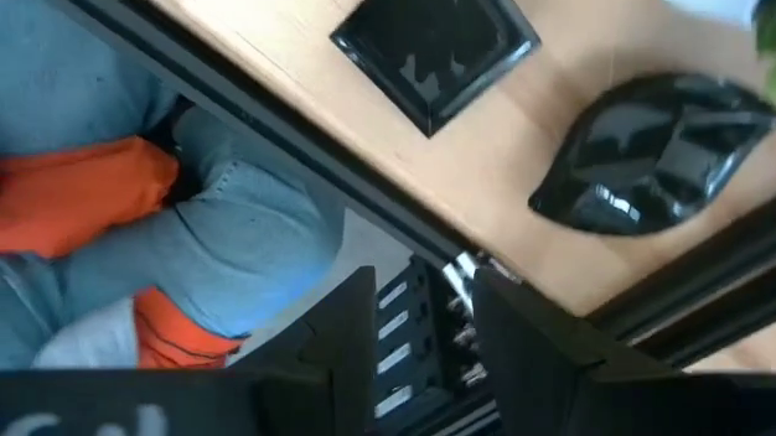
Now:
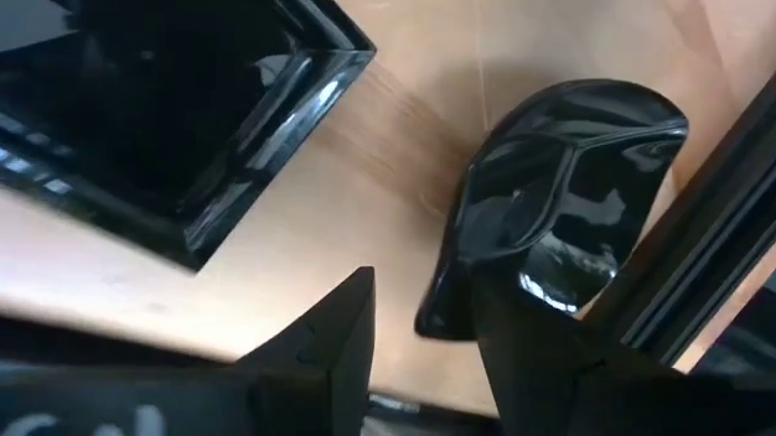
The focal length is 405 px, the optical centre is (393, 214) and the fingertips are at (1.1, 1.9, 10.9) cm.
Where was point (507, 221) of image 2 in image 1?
[610, 156]
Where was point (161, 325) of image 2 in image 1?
[401, 168]
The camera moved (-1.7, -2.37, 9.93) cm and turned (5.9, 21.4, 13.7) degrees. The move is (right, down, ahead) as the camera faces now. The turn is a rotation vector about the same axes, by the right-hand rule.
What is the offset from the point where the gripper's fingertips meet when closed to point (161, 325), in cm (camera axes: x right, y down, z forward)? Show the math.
Match in image 1: (401, 168)
Lens distortion: small
Without the rotation = (401, 168) rotated by (-5.9, -21.4, -13.7) degrees = (238, 227)
Disparity in y = 227 − 325 = -98 px
Pixels from centre = 227 − 214 = 13 px
Depth = (focal length × move down − pixels from centre × move ahead) / disparity = (405 × (-2.37) − 13 × 9.93) / (-98) = (-959.85 − 129.09) / (-98) = -1088.94 / (-98) = 11.1 cm
Right of the camera = (x − centre x) × depth / focal length = (161 − 393) × 11.1 / 405 = -6.4 cm
Down from the camera = (y − centre y) × depth / focal length = (325 − 214) × 11.1 / 405 = 3.0 cm
From the fingertips = (right, down, depth) − fingertips = (-6.4, 3.0, 11.1) − (1.1, 1.9, 10.9) = (-7.5, 1.1, 0.2) cm
If I closed now, would that point be between the fingertips? no
